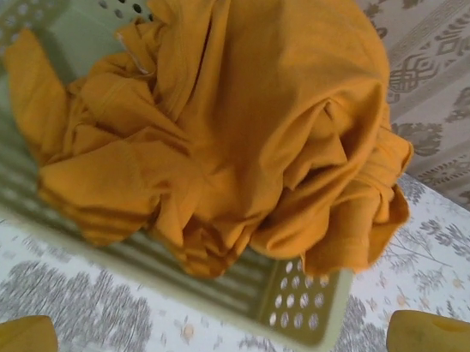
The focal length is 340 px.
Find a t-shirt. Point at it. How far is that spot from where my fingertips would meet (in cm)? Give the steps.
Where the fingertips would meet: pixel (221, 328), depth ≈ 9.4 cm
T-shirt: pixel (229, 128), depth ≈ 23.6 cm
Forward = object depth − fingertip depth = 23.6 − 9.4 = 14.2 cm
Right of the fingertips ≈ 0.9 cm
Down from the fingertips ≈ -8.9 cm
Straight-line distance = √(forward² + right² + down²) = √(14.2² + 0.9² + (-8.9)²) = 16.8 cm
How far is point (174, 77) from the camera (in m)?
0.243
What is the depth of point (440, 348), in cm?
7.3
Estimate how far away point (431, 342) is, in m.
0.076
